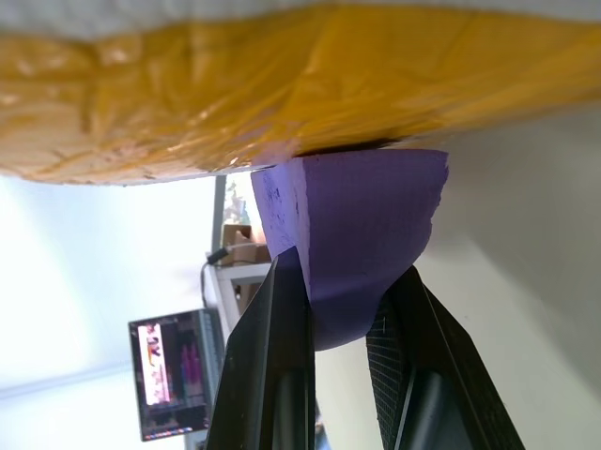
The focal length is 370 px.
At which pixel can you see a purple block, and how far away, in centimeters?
(357, 235), 6.2 centimeters

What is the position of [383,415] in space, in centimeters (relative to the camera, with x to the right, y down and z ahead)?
(1.7, 3.8, 7.4)

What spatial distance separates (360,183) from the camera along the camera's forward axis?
0.190ft

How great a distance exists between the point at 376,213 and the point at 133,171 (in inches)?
1.74

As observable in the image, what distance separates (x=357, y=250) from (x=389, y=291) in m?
0.014

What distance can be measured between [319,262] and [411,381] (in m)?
0.025

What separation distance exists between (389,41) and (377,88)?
0.010 m

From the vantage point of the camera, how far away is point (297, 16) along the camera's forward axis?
0.112ft

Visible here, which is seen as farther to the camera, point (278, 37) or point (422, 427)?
point (422, 427)

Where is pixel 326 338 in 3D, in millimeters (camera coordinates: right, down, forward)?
(5, 23, 76)

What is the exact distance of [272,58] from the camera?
39 millimetres

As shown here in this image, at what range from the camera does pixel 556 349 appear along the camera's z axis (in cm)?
8.7

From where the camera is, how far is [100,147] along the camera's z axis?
5.4cm

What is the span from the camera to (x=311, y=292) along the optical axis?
0.066 m

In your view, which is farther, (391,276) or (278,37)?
(391,276)

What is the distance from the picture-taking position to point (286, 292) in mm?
66

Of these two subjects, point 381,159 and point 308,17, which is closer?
point 308,17

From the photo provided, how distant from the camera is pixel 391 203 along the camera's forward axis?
0.198 ft
